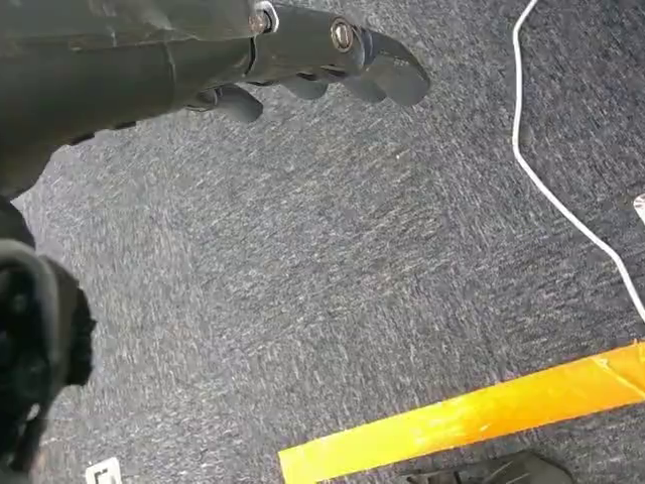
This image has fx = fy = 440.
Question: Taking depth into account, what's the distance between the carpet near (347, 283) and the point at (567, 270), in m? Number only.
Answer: 0.34

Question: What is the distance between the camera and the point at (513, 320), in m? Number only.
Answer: 0.59

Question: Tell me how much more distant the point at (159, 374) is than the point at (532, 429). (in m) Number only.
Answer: 0.44

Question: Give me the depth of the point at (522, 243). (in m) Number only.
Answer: 0.59

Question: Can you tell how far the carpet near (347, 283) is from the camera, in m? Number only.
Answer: 0.74

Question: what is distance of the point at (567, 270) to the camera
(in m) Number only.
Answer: 0.56

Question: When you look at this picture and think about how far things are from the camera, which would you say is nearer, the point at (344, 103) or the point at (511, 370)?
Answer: point at (511, 370)

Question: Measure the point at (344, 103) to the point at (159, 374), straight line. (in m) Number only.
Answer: 0.72

